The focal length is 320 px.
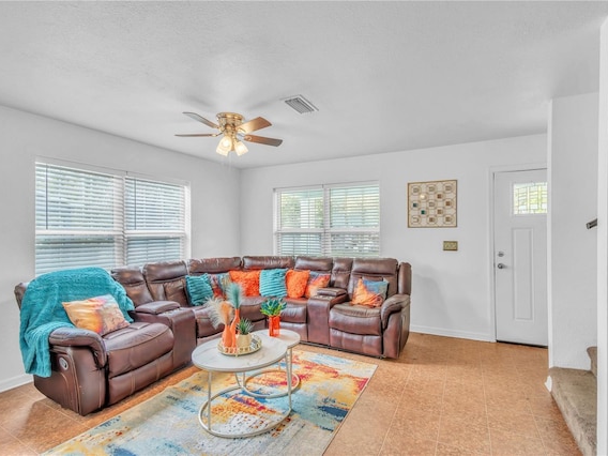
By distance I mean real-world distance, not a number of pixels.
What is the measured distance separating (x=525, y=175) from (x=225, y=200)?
4.24m

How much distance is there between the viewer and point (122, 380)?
2.51m

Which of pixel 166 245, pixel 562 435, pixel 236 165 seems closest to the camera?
pixel 562 435

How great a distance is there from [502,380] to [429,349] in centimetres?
87

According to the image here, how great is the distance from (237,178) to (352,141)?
2.45m

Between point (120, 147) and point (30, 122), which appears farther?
point (120, 147)

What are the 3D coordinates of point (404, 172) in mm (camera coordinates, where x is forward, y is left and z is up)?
(4374, -1387, 763)

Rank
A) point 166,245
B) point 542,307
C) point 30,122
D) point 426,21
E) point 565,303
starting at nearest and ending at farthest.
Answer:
point 426,21 < point 565,303 < point 30,122 < point 542,307 < point 166,245

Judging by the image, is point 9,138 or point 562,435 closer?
point 562,435

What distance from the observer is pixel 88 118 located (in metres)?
3.12

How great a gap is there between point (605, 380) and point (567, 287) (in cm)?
103

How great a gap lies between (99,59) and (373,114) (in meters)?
2.18

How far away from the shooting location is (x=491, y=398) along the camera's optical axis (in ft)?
8.26

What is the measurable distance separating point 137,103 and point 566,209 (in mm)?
3622

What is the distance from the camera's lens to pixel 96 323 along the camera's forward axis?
2.76 metres

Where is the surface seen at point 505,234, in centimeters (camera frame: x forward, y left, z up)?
(379, -244, -8)

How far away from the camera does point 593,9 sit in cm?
155

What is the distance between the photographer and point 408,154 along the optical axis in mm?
4342

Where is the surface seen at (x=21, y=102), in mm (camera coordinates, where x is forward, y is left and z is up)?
(2748, 2388, 1066)

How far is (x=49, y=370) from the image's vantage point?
2372 mm

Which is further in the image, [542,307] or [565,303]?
[542,307]

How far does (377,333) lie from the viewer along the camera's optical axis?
3.33m

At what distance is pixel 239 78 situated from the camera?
2.27 metres
